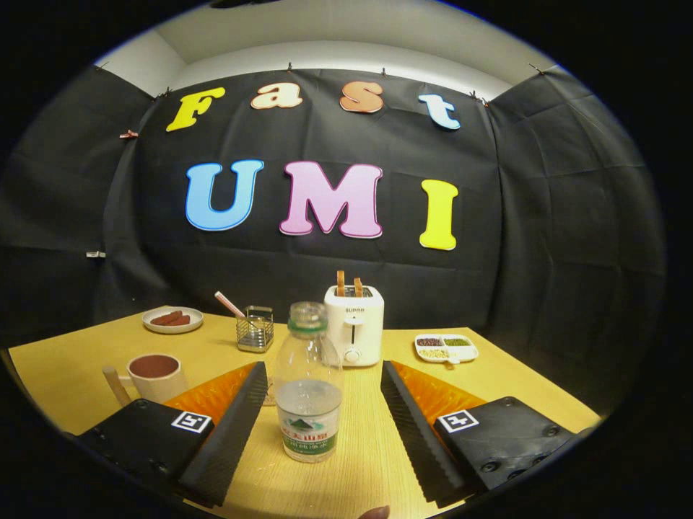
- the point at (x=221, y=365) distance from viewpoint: 14.3 inches.
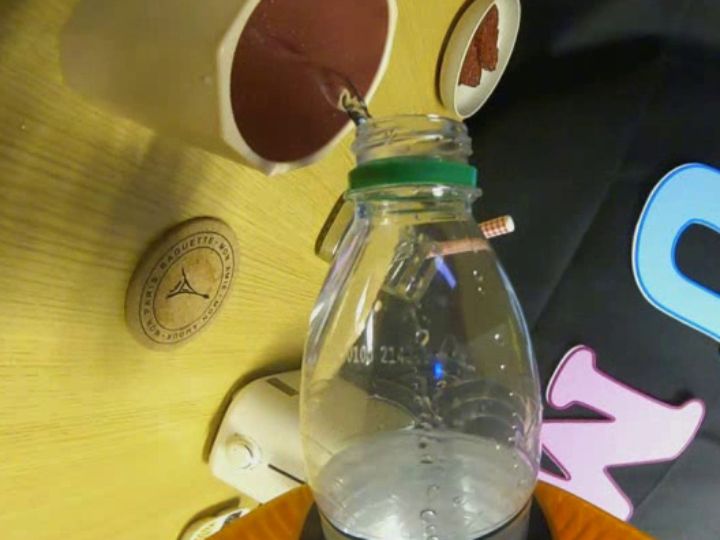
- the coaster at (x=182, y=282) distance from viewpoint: 10.1 inches.
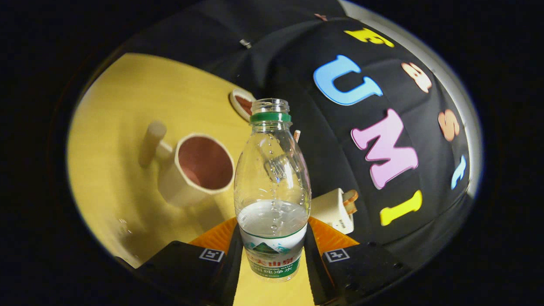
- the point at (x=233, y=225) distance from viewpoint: 4.5 inches.
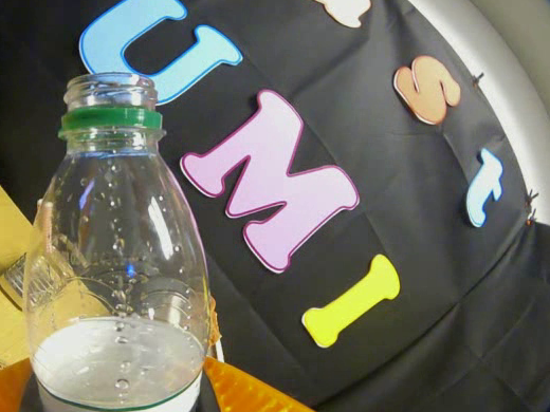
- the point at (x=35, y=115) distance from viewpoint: 23.1 inches.
